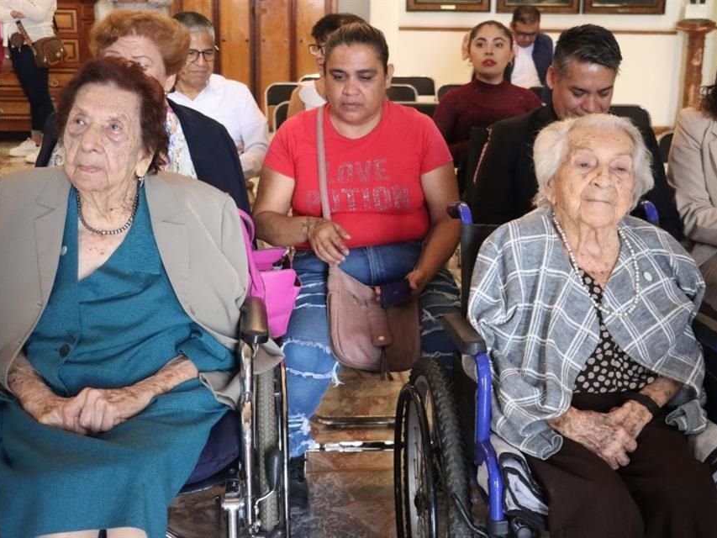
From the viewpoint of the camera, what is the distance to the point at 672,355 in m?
2.00

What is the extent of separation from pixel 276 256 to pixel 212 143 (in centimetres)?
39

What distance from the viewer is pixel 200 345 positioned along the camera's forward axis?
6.59 feet

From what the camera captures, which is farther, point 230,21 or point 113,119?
point 230,21

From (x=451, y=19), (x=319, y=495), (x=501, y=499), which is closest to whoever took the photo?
(x=501, y=499)

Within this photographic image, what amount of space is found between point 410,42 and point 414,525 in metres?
7.86

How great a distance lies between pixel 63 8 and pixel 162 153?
26.8 ft

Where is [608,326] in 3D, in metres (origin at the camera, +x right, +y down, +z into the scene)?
(0.52, 0.12, 1.98)

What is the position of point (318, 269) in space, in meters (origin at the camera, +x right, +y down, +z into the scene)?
(-0.11, 0.00, 2.71)

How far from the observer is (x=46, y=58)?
7906 millimetres

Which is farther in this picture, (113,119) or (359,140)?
(359,140)

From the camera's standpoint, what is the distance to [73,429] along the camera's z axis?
1.82m

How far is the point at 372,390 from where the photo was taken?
3.43 metres

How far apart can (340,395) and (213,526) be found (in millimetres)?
976

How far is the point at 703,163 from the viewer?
2770mm

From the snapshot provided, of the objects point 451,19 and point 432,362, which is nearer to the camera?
point 432,362

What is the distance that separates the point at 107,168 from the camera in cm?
198

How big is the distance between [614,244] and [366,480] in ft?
3.56

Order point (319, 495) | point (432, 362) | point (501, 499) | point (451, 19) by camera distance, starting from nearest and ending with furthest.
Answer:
1. point (501, 499)
2. point (432, 362)
3. point (319, 495)
4. point (451, 19)

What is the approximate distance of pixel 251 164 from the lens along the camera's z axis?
345cm

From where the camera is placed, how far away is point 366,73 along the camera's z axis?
106 inches

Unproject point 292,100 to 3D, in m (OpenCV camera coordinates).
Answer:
(-0.29, -0.73, 4.14)

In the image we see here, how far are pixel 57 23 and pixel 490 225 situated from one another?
27.3 ft
